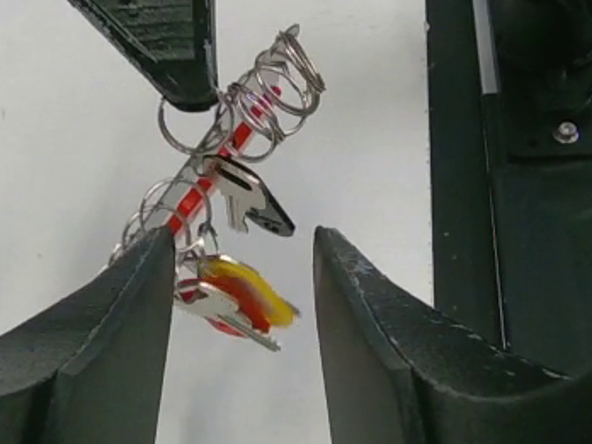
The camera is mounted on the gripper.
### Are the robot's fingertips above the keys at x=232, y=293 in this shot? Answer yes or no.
yes

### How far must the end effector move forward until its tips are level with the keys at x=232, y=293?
~2.0 centimetres

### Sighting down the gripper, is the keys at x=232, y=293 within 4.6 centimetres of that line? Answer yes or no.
no

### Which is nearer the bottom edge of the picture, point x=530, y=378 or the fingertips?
point x=530, y=378

